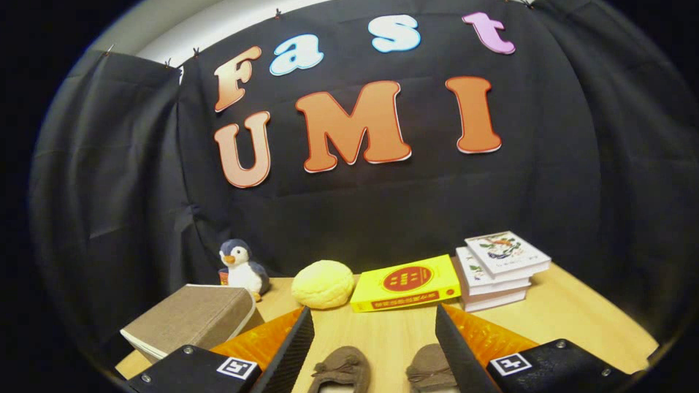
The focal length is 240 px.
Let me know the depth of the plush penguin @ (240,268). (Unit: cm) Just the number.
64.5
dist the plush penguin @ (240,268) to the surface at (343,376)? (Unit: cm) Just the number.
50.0
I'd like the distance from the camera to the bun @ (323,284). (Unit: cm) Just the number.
54.2
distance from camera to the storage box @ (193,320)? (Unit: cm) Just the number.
27.9
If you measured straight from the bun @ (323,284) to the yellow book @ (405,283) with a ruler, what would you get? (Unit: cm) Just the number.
20.2
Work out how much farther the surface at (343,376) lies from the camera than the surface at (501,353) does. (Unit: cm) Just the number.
19.8
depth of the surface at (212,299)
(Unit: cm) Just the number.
36.0
